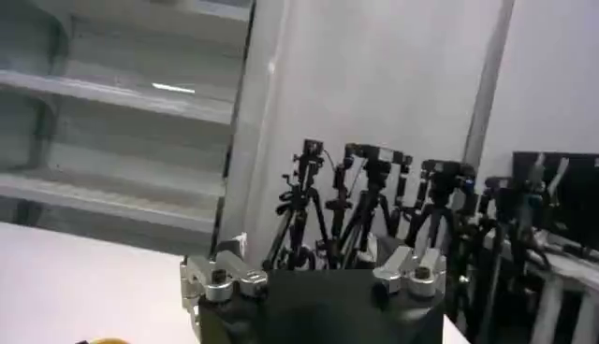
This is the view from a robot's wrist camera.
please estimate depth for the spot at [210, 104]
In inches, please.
54.0 in
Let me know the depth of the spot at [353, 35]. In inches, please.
60.8 in
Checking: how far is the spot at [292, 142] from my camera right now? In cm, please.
155.4 cm
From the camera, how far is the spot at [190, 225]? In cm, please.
99.1 cm
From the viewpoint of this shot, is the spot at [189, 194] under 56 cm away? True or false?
False
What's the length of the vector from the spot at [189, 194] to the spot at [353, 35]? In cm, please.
109.6 cm
